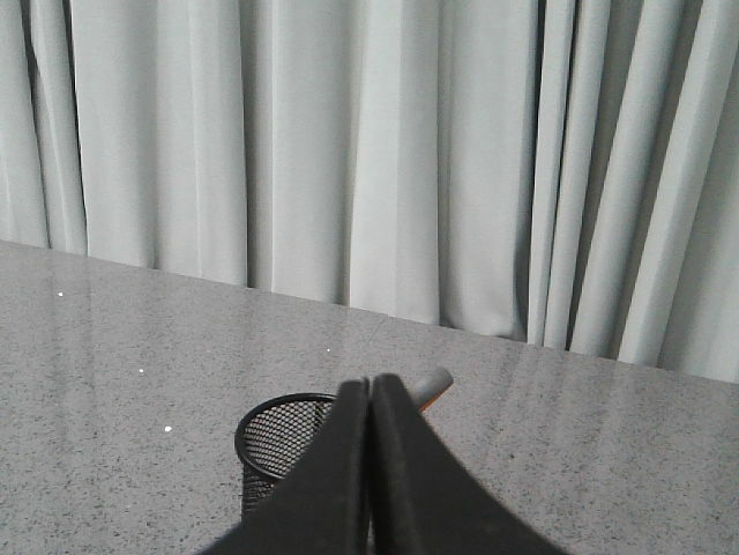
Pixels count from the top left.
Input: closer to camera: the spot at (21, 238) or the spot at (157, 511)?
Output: The spot at (157, 511)
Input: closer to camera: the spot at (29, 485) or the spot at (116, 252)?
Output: The spot at (29, 485)
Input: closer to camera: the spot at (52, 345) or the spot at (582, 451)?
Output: The spot at (582, 451)
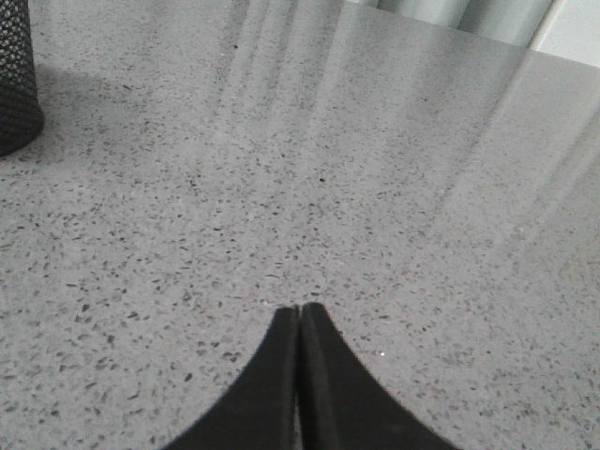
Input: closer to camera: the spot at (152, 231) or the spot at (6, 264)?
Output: The spot at (6, 264)
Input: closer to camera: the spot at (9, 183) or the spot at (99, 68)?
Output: The spot at (9, 183)
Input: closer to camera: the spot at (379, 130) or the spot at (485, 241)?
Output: The spot at (485, 241)
